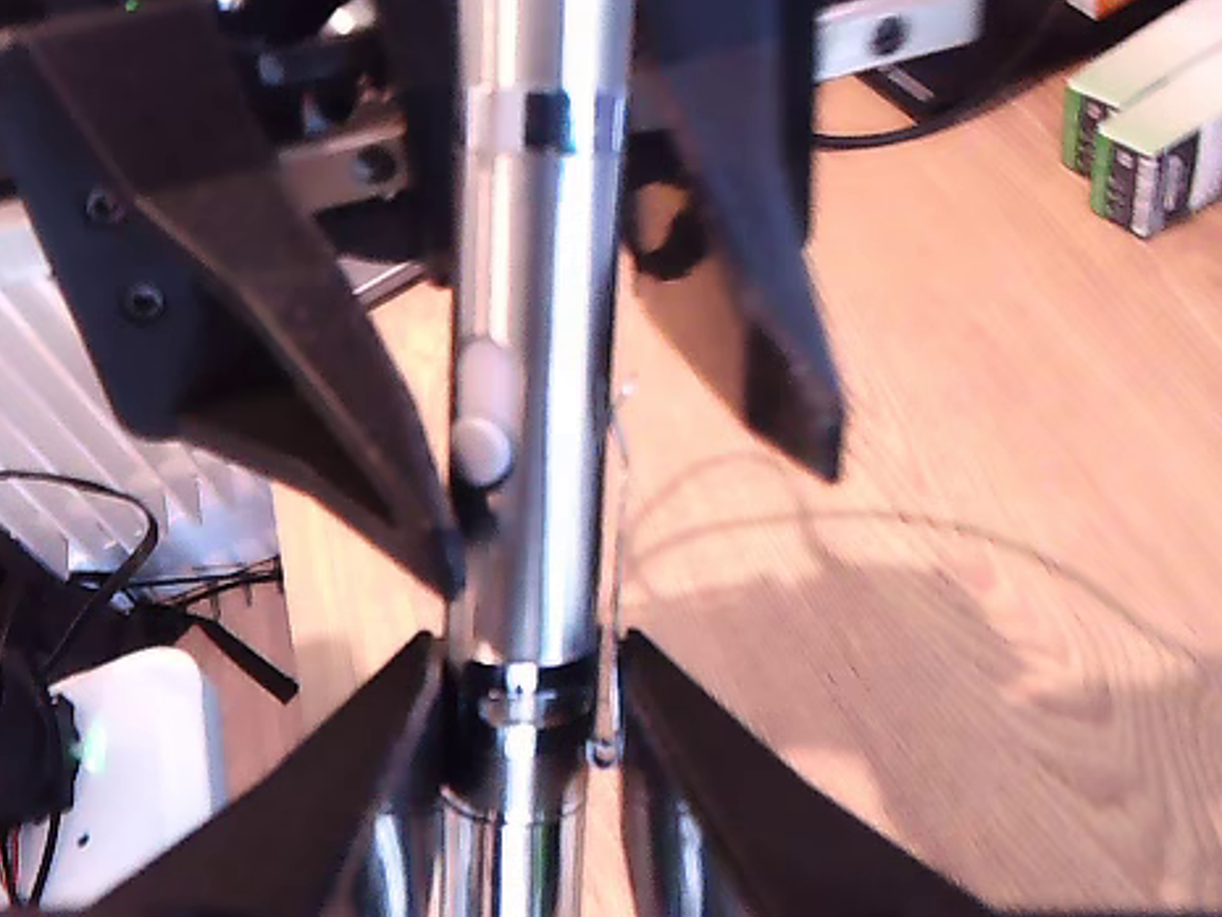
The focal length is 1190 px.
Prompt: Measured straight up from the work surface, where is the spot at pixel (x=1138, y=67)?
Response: 5.3 cm

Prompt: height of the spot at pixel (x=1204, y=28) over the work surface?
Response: 5.3 cm

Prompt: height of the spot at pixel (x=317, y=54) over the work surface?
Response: 35.1 cm

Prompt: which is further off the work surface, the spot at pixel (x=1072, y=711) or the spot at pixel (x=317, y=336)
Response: The spot at pixel (x=317, y=336)

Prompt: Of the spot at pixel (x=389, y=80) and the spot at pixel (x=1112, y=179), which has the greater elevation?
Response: The spot at pixel (x=389, y=80)

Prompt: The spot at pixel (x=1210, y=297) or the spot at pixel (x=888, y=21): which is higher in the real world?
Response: The spot at pixel (x=888, y=21)

